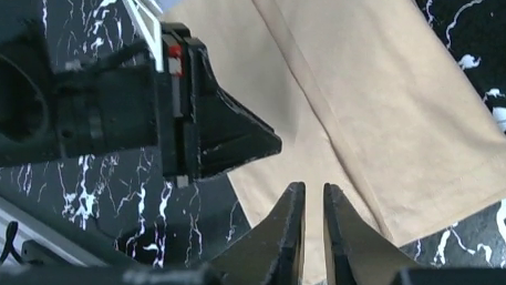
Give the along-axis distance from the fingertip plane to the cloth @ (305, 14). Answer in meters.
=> 0.24
